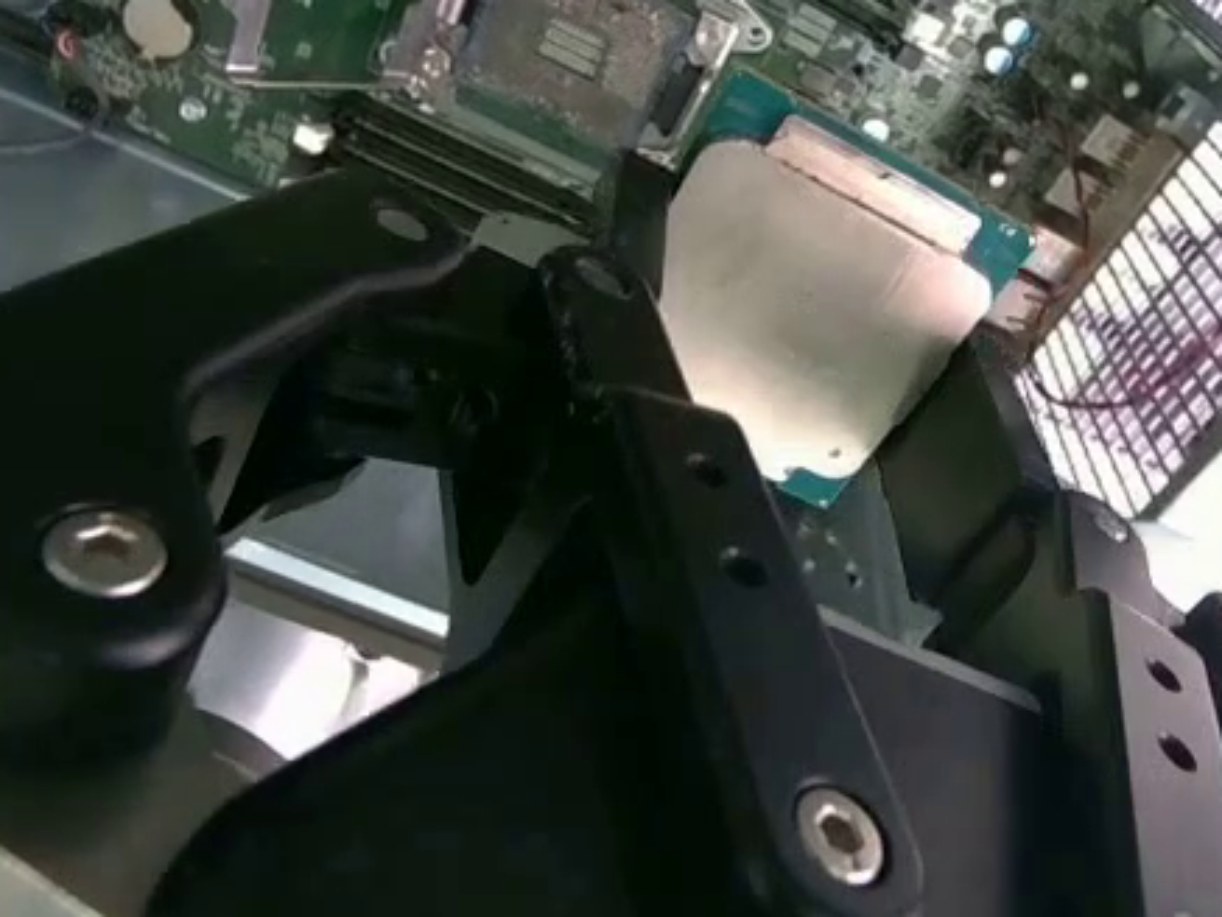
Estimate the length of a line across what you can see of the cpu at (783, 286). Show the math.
Physical size ≈ 4.2 cm
Edges: (669, 218), (935, 378)
Apparent size = √((935 − 669)² + (378 − 218)²) = 310 px
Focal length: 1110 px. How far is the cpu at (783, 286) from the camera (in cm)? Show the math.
Distance from the camera = focal length × physical size ÷ apparent size = 1110 × 4.2 ÷ 310 = 15.0 cm
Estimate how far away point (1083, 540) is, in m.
0.115
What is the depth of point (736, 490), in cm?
8.7
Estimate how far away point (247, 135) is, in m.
0.351
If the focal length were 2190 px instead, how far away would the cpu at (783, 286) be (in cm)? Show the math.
Distance from the camera = focal length × physical size ÷ apparent size = 2190 × 4.2 ÷ 310 = 29.7 cm
